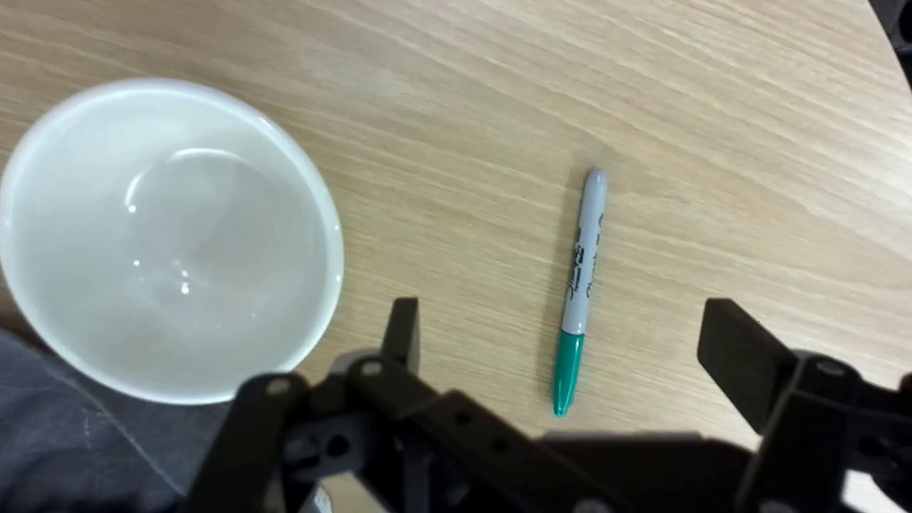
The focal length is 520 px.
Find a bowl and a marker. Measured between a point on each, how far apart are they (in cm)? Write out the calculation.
Bowl: pixel (172, 242), depth ≈ 24.2 cm
Marker: pixel (581, 263), depth ≈ 26.3 cm
Offset across the image ≈ 19.4 cm
Depth offset = 26.3 − 24.2 = 2.1 cm
Total distance = √(offset across the image² + depth offset²) = √(19.4² + 2.1²) = 19.5 cm
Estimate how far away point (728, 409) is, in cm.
30.0
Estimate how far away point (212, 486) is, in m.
0.08
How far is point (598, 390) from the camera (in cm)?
29.2
